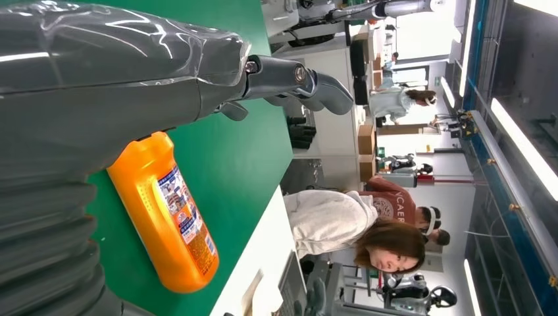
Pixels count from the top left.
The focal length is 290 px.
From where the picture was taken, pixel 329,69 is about 2.30 meters away.
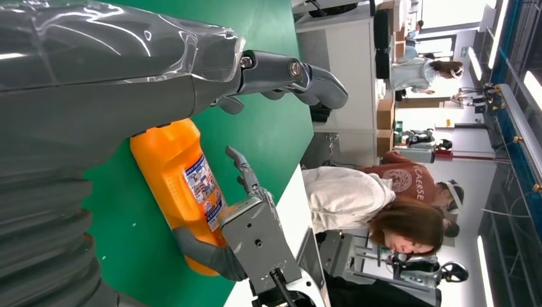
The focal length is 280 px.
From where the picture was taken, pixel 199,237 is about 0.32 meters away.
